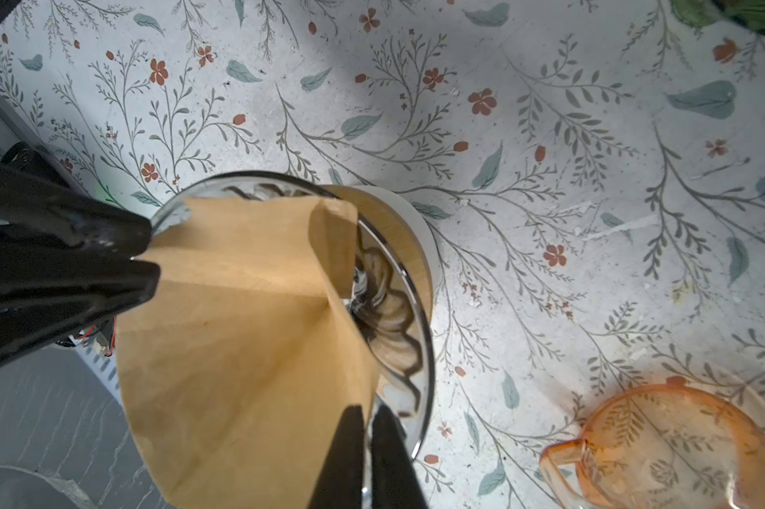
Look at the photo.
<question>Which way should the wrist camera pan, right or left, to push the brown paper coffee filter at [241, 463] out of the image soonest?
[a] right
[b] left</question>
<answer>a</answer>
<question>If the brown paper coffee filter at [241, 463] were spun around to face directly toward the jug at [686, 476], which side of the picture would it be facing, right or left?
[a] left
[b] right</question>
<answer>b</answer>
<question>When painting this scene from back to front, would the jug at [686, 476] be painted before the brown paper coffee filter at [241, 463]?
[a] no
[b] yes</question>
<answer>b</answer>
